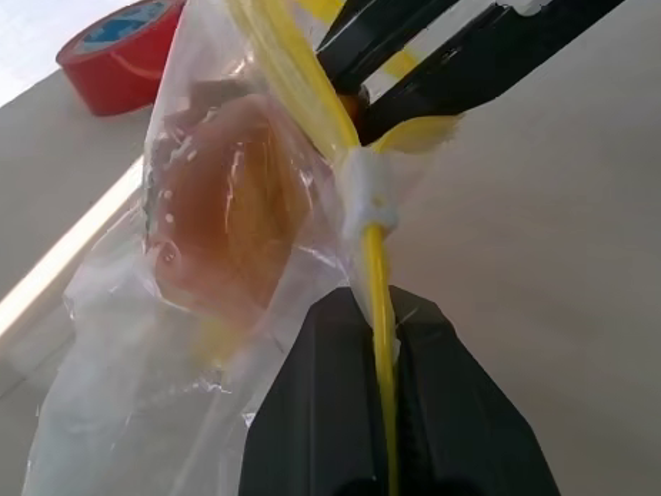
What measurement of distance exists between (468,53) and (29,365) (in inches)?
9.45

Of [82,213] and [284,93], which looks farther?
[82,213]

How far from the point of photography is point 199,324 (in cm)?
16.1

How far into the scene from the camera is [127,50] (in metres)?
0.434

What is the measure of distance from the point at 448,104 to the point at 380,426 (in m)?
0.076

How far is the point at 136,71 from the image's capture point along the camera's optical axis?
0.442 meters

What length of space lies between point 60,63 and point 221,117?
1.235ft

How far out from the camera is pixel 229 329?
15.1 centimetres

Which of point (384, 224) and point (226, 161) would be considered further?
point (226, 161)

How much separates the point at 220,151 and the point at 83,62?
35.6 cm

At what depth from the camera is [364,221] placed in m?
0.078

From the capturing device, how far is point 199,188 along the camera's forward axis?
0.140m

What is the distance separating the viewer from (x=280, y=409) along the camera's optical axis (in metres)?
0.066

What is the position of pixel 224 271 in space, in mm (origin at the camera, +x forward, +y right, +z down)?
(143, -27, 6)

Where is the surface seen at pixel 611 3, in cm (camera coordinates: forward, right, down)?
(10.2, 5.0, -4.3)

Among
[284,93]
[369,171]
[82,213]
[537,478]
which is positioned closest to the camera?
[537,478]

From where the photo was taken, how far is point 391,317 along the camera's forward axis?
74 millimetres

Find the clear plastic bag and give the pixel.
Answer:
[143,386]
